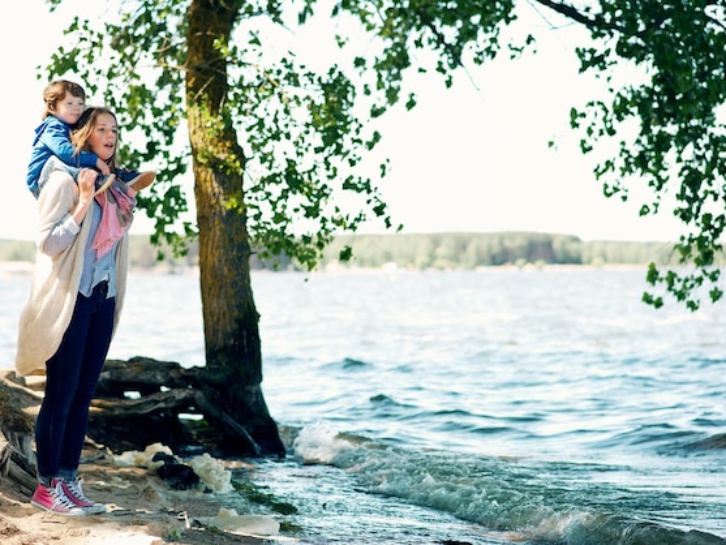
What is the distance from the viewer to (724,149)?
1040cm

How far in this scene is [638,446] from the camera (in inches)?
589

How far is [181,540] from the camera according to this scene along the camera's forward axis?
19.6 feet

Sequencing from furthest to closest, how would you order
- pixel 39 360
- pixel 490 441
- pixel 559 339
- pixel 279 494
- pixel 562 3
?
pixel 559 339
pixel 490 441
pixel 562 3
pixel 279 494
pixel 39 360

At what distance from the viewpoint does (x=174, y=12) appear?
11620 millimetres

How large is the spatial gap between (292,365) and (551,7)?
1936cm

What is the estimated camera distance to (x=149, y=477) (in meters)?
8.56

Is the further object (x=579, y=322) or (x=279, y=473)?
(x=579, y=322)

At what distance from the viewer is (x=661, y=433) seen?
623 inches

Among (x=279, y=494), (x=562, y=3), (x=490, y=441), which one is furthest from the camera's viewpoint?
(x=490, y=441)

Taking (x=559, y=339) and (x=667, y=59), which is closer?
(x=667, y=59)

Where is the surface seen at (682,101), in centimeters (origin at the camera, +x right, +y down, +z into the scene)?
(307, -165, 985)

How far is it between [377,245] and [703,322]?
146ft

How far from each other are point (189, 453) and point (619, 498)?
4518mm

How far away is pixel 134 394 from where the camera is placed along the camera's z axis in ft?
62.8

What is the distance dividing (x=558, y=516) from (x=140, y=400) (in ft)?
15.4

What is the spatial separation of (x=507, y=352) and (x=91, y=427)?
25.6 meters

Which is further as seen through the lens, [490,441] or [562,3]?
[490,441]

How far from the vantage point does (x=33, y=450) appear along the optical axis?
802 centimetres

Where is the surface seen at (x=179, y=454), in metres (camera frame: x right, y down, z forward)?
(-1.95, 1.93, 10.79)

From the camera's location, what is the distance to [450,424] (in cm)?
1729

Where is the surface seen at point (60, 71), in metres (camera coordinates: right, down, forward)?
(-3.42, -2.28, 11.46)

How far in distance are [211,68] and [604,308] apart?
204 feet
